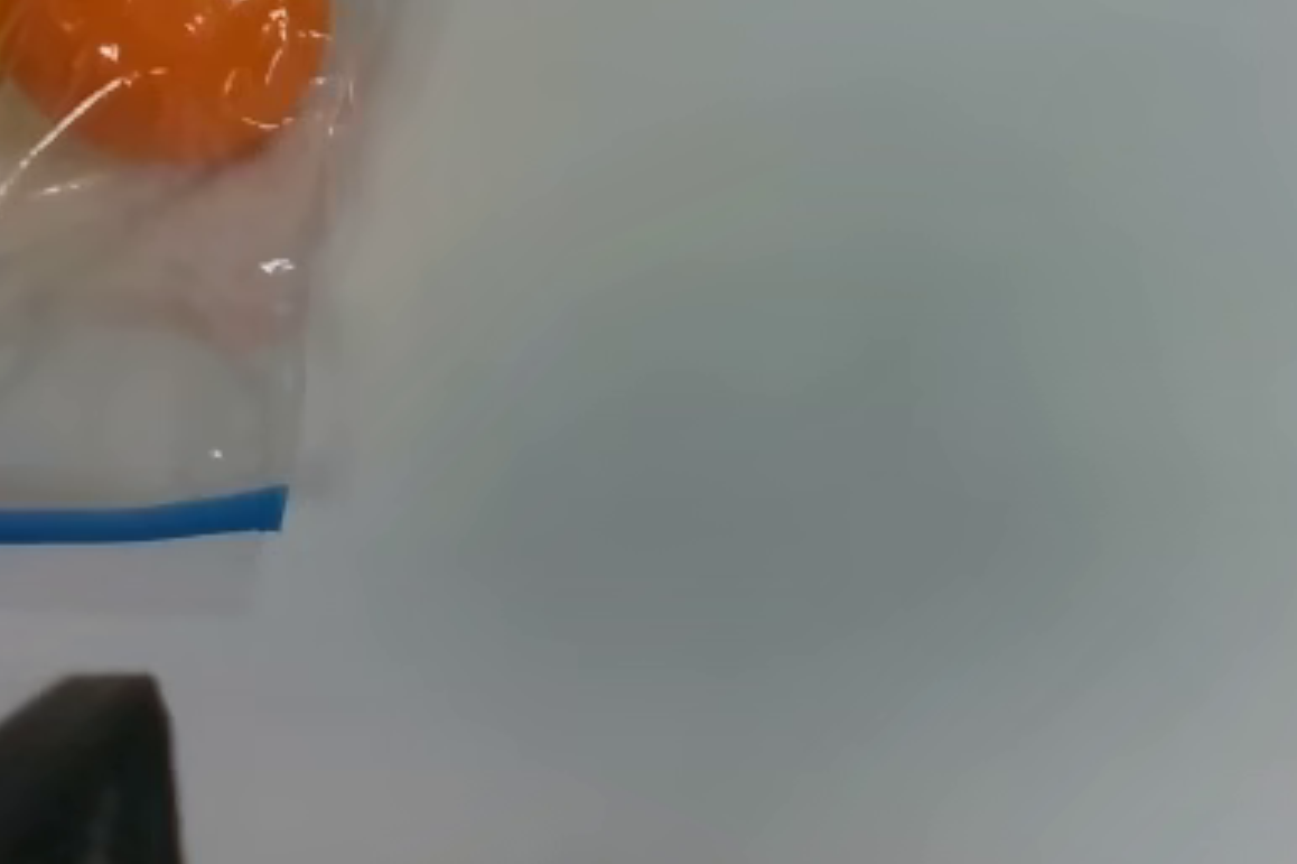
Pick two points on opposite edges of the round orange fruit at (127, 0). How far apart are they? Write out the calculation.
Actual span ≈ 7.3 cm
Edges: (5, 0), (327, 0)
Span in the image = 327 - 5 = 322 px
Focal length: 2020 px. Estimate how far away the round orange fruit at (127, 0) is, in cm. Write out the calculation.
Depth = focal length · actual span / span in the image = 2020 · 7.3 / 322 = 45.8 cm
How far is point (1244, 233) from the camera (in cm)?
46.6
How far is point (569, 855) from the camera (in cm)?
38.5
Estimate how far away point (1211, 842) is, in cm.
37.3
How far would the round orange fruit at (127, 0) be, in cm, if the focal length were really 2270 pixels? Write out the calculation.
Depth = focal length · actual span / span in the image = 2270 · 7.3 / 322 = 51.5 cm
